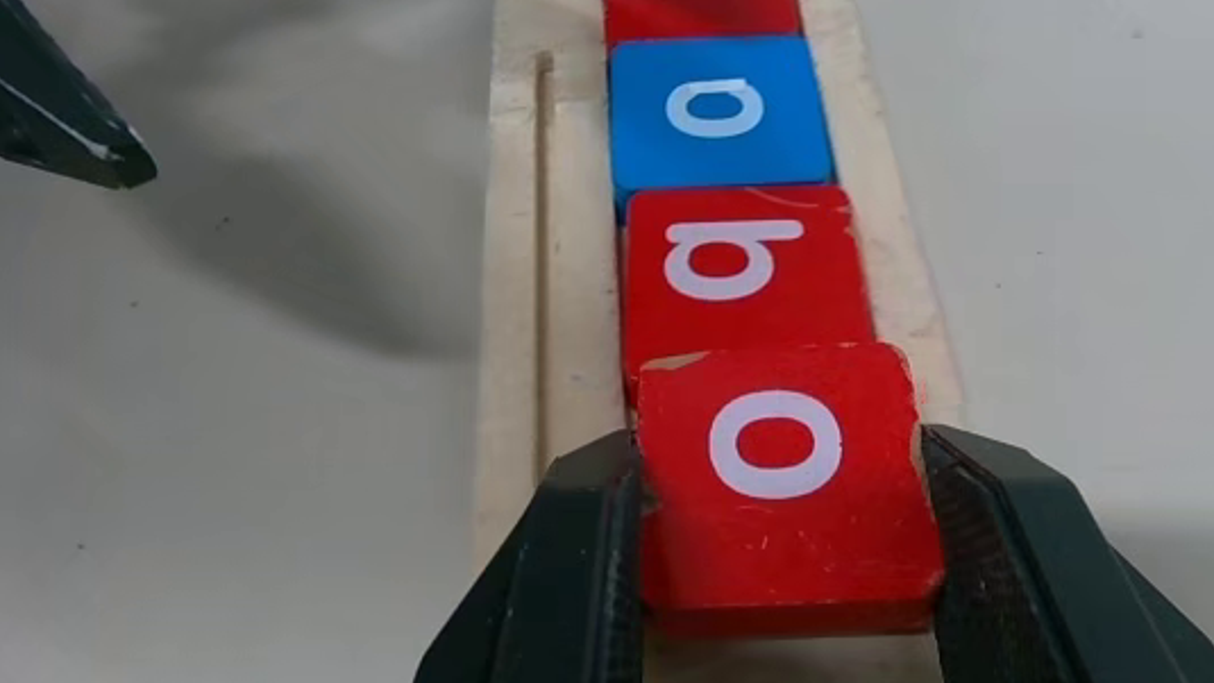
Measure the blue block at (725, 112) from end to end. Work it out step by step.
Actual size ≈ 3.1 cm
Edges: (612, 129), (821, 98)
Size in the image = √((821 - 612)² + (129 - 98)²) = 211 px
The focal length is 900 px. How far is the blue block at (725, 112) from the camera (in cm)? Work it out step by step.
Distance from the camera = focal length · actual size / size in the image = 900 · 3.1 / 211 = 13.2 cm
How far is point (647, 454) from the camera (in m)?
0.094
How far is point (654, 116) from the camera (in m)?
0.131
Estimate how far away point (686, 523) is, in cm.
9.0
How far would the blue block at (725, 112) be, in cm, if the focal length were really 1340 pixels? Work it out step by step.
Distance from the camera = focal length · actual size / size in the image = 1340 · 3.1 / 211 = 19.7 cm
